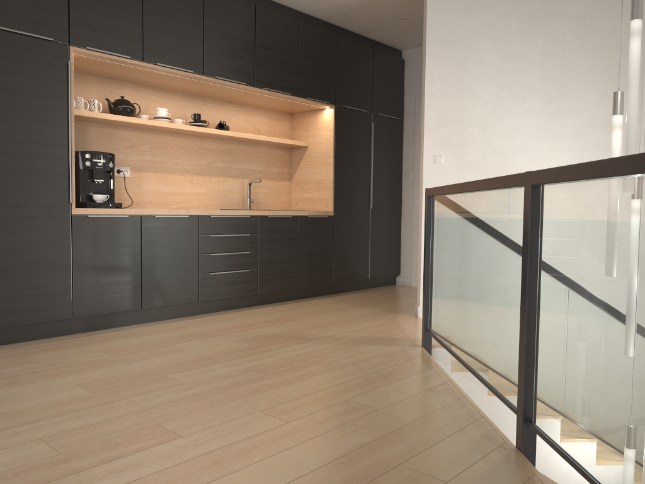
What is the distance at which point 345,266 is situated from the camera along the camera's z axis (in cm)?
578

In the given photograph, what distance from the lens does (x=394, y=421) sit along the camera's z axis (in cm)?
228

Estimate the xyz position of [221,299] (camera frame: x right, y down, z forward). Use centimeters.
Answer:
(-85, 48, 467)

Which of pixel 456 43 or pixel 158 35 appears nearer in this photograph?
pixel 158 35

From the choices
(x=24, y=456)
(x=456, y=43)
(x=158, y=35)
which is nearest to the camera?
(x=24, y=456)

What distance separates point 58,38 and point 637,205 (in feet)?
11.5

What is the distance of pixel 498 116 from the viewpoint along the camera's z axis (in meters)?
4.45

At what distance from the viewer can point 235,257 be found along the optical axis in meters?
4.70

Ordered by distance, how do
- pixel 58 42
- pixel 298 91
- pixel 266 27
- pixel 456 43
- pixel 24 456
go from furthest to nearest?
pixel 298 91 → pixel 266 27 → pixel 456 43 → pixel 58 42 → pixel 24 456

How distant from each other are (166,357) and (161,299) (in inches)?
41.2

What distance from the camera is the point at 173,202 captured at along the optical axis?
16.1ft

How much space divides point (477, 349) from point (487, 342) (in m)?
0.14

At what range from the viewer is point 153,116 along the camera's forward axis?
15.5 ft

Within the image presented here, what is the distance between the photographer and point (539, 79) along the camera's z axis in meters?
4.45

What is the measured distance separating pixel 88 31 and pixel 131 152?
1.12m

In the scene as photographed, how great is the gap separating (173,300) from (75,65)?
185 centimetres

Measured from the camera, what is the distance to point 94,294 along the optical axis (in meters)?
3.81

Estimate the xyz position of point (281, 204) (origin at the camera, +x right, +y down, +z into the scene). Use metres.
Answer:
(-0.43, -0.39, 5.88)

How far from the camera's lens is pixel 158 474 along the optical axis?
1800 millimetres

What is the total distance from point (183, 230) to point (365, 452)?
276 cm

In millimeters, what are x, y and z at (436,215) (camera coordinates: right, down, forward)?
(679, -156, 3334)

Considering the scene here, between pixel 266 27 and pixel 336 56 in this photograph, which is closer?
pixel 266 27
